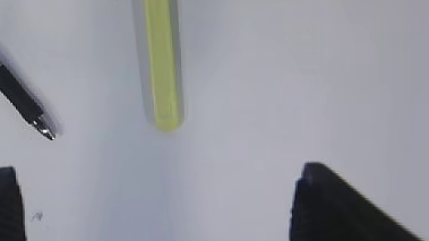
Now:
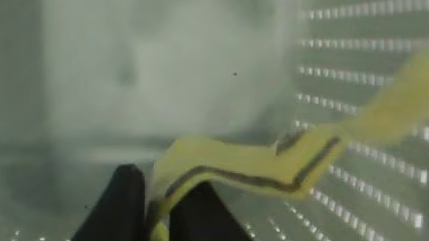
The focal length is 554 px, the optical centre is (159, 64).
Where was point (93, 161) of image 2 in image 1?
out of view
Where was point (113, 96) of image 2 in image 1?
out of view
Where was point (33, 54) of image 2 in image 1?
out of view
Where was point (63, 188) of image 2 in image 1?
out of view
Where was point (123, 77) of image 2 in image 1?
out of view
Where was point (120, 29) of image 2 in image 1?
out of view
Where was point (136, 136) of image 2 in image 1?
out of view
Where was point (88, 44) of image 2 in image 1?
out of view
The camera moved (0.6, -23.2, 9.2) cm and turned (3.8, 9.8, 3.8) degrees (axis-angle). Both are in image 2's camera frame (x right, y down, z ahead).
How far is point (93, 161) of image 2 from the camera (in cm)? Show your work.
In image 1: out of view, so can't triangulate
Depth ≈ 22.1 cm
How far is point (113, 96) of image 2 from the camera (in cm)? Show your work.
In image 1: out of view, so can't triangulate
Depth ≈ 21.9 cm
